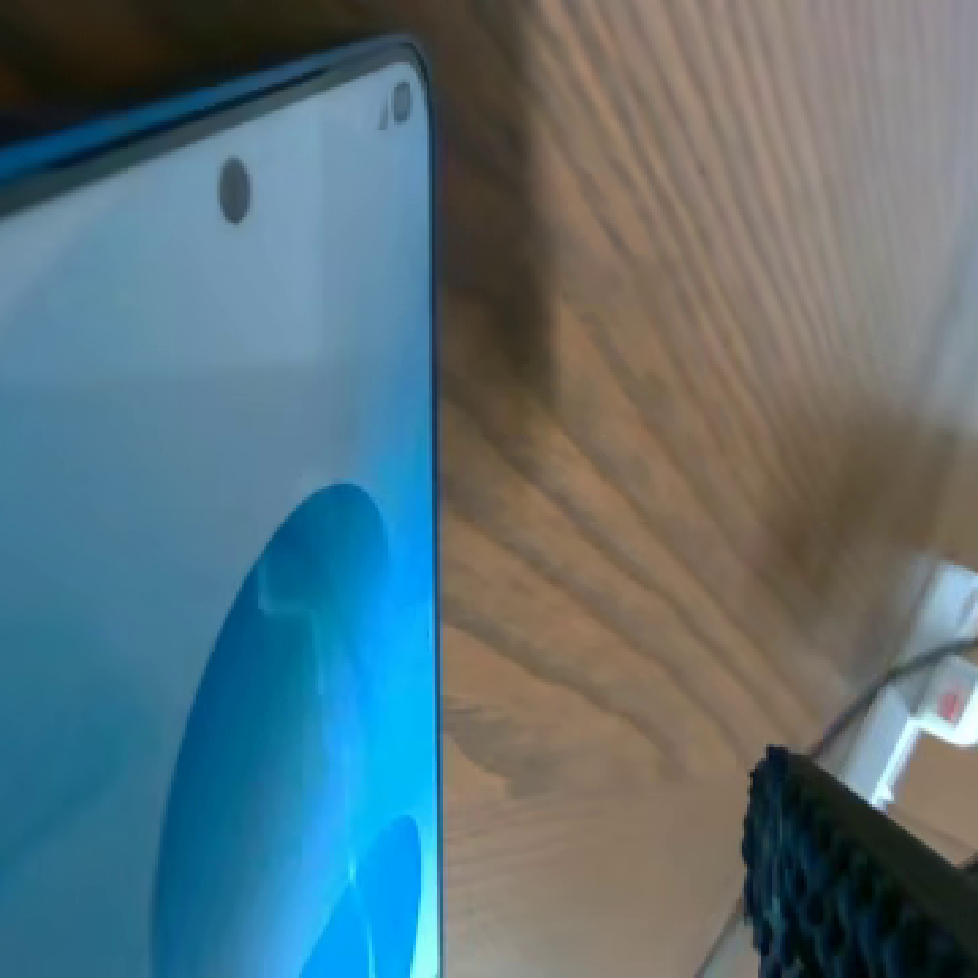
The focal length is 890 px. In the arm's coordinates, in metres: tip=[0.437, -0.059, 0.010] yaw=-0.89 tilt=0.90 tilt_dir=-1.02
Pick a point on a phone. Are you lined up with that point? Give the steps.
Phone: pixel (25, 634)
Where the gripper would land, going straight down: (360, 725)
Gap right in the picture ≈ -0.032 m
Gap up in the picture ≈ 0.036 m
Picture right, in the arm's axes = (cos(yaw), sin(yaw)) = (cos(-0.89), sin(-0.89)) = (0.629, -0.777)
Picture up, in the arm's axes = (-sin(yaw), cos(yaw)) = (0.777, 0.629)
Move = gap right × picture right + gap up × picture up = -0.032 × (0.629, -0.777) + 0.036 × (0.777, 0.629) = (0.008, 0.048) m
Target = tip + move = (0.437, -0.059) + (0.008, 0.048) = (0.445, -0.011) m
Distance to move = √(0.008² + 0.048²) = 0.049 m
Lined up (within 0.02 m)? 0.049 ≥ 0.02, so no
